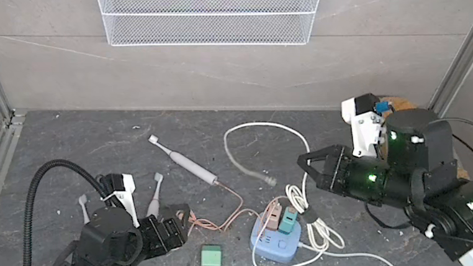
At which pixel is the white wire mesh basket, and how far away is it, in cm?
(237, 10), 90.0 cm
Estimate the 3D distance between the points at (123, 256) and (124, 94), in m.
0.682
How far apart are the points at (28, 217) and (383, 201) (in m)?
0.455
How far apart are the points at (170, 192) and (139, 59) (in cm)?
35.4
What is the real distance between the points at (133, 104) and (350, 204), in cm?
62.8
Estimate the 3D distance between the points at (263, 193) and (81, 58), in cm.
56.6
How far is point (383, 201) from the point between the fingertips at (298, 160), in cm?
15.8
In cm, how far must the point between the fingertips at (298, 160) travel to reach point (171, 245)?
24.0
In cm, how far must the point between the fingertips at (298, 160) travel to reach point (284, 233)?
29.6
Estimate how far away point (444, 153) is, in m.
0.513
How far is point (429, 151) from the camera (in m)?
0.501
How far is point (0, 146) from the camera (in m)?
1.213
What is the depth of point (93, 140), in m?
1.170
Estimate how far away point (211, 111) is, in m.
1.240
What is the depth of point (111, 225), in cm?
59.0
